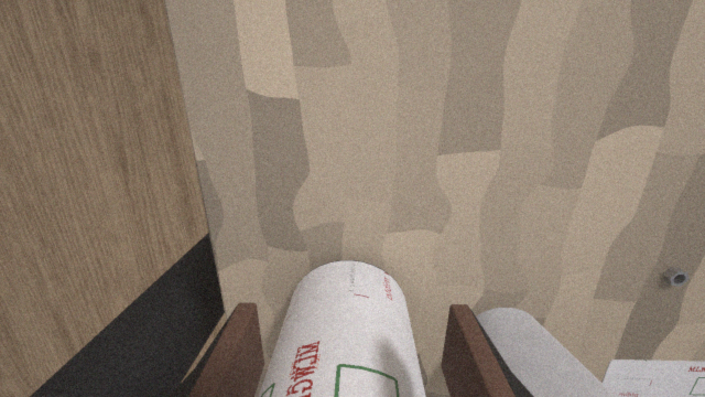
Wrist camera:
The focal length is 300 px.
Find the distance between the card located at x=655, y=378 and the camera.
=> about 209 millimetres
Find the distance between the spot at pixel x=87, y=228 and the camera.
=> about 1150 millimetres
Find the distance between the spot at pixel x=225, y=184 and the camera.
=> about 170 millimetres
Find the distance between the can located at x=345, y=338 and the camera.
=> about 123 millimetres
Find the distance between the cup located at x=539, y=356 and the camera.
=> about 150 millimetres
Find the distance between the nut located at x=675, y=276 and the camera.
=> about 176 millimetres
